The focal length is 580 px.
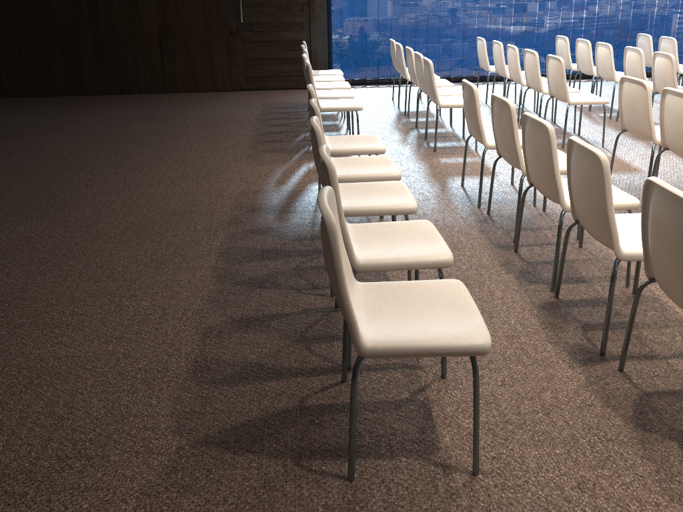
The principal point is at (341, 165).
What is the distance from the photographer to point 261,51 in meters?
9.44

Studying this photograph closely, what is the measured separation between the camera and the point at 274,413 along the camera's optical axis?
2.22 metres

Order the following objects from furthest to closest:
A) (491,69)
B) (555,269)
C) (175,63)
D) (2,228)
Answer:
(175,63) → (491,69) → (2,228) → (555,269)

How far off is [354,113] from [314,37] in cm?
225

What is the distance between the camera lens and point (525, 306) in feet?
9.67

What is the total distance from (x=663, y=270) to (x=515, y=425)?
0.77 meters

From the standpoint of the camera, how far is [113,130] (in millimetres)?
6962

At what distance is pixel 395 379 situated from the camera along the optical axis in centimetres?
241

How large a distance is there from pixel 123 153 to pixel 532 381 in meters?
4.77

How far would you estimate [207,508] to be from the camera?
5.97 feet

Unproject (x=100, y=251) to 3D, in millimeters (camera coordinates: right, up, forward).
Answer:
(-1515, -536, 3672)

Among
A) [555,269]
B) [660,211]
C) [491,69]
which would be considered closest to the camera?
[660,211]

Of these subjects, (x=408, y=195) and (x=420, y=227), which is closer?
(x=420, y=227)

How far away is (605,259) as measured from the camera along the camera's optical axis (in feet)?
11.3

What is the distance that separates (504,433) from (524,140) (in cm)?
169

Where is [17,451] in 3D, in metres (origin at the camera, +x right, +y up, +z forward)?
(-1.14, -1.01, 2.06)

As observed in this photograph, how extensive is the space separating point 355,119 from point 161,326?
4845 mm

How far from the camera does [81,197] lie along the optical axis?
4.67 meters

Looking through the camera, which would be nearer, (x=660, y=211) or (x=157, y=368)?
(x=660, y=211)

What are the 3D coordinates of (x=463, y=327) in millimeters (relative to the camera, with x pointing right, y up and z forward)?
(403, -534, 1926)

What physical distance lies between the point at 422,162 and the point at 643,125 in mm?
1882

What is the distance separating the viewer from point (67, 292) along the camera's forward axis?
3165 millimetres

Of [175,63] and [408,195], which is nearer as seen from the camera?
[408,195]
